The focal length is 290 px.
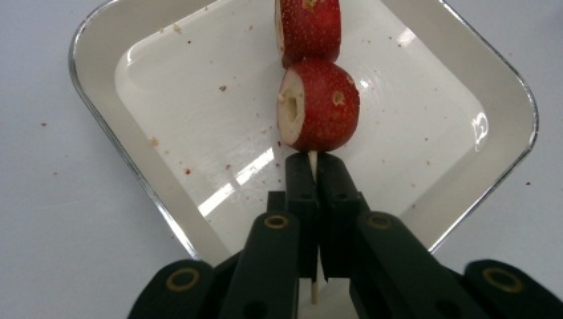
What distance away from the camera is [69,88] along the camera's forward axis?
0.122 metres

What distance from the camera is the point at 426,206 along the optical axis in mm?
120

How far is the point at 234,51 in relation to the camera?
0.132m

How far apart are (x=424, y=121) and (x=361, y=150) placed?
3.5 cm

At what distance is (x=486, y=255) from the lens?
0.394 feet

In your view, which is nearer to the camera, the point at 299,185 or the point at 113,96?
the point at 299,185

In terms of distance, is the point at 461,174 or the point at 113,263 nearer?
the point at 113,263

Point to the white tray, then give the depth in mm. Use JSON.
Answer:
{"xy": [133, 156], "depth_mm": 100}

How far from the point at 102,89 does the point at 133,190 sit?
42 mm

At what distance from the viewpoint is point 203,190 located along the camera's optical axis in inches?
4.44

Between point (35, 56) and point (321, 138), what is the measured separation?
131mm

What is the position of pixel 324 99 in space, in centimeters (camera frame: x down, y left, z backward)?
(-1.6, -1.2, -7.8)

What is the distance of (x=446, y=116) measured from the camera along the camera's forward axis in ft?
0.440

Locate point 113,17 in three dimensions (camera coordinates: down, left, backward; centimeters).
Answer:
(-5.7, 6.8, -11.6)

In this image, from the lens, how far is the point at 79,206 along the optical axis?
0.109 m

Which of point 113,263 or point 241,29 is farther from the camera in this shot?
point 241,29

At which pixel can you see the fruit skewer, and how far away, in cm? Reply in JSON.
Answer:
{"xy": [318, 105], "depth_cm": 7.8}

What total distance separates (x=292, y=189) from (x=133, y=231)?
68 mm

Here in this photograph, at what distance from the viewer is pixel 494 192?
5.06 inches
